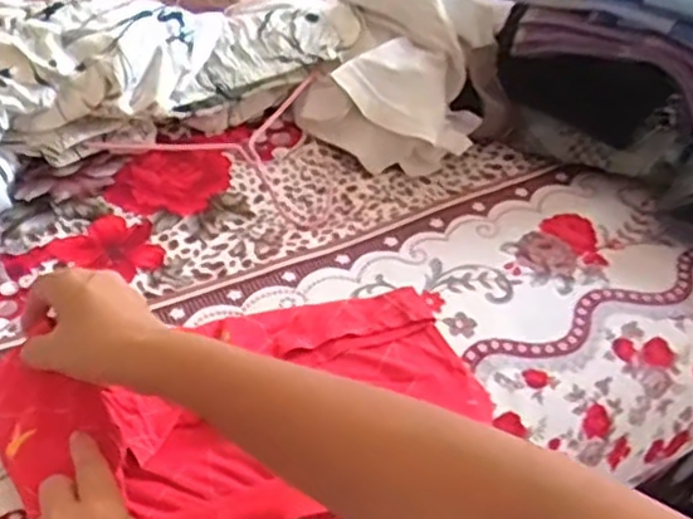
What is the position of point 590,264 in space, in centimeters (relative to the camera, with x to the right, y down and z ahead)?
(18.8, 1.0, 67.8)

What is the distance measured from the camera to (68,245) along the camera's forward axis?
1.973ft

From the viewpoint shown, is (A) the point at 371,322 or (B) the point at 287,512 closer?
(B) the point at 287,512

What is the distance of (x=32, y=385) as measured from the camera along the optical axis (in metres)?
0.447

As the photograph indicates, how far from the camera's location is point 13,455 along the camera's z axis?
420 mm

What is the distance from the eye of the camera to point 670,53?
0.697 metres

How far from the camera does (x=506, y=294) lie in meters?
0.638

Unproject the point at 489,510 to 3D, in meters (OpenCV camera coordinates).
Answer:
(0.059, 0.107, 0.329)

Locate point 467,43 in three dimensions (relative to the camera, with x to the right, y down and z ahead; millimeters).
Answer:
(97, -184, 762)

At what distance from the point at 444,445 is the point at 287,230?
0.339 m

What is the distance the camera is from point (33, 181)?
0.651 meters

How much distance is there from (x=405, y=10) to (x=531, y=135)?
6.24 inches

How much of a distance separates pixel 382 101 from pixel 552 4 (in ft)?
0.540

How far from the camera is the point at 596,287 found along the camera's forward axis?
0.657 metres

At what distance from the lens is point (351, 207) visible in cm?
69.0

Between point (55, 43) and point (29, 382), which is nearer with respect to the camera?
point (29, 382)

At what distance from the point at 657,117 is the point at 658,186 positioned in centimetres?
6.3

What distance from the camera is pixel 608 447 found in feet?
1.909

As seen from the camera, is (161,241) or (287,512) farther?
(161,241)

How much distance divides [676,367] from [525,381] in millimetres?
124

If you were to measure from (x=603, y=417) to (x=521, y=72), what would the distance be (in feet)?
1.071
